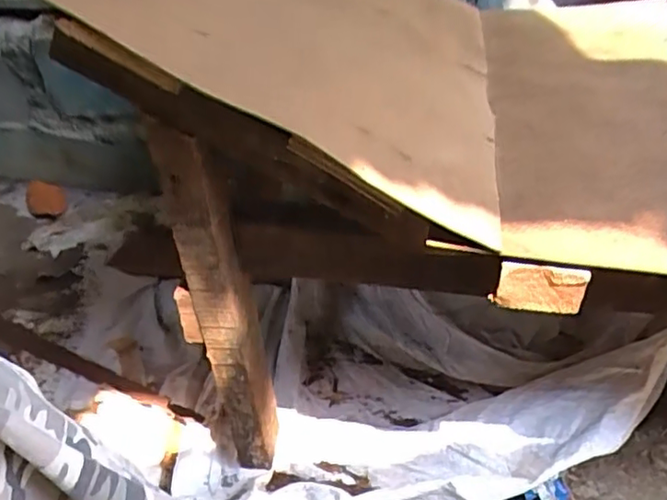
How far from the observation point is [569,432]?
671 millimetres

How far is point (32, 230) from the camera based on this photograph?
3.934ft

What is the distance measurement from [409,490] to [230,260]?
0.311 m

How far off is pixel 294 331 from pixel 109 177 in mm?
638

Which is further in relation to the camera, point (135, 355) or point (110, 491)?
point (135, 355)

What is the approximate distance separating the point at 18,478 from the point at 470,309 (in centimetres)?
61.6

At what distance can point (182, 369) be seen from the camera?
0.849 m

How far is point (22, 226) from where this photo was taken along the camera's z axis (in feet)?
3.993

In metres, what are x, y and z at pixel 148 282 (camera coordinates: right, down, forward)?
(-0.302, 0.053, 1.012)

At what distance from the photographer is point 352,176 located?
1.449 feet

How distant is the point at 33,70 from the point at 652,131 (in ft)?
3.439

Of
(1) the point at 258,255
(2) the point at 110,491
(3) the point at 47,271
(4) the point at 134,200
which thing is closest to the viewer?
(2) the point at 110,491

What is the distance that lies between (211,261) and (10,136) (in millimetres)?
936

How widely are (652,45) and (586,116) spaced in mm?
287

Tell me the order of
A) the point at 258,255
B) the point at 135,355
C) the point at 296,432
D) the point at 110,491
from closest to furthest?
the point at 110,491 < the point at 258,255 < the point at 296,432 < the point at 135,355

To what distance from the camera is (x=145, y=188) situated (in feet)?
4.051

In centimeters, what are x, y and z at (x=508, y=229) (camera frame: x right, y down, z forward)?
(13.5, -1.6, 47.9)

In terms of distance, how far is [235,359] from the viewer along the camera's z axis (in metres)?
0.614

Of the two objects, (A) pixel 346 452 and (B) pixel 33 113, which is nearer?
(A) pixel 346 452

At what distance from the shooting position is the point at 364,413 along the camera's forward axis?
0.771m

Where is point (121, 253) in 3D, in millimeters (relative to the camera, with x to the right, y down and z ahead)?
(-377, 6, 1104)

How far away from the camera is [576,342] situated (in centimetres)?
79.7

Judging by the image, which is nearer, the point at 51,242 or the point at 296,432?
the point at 296,432
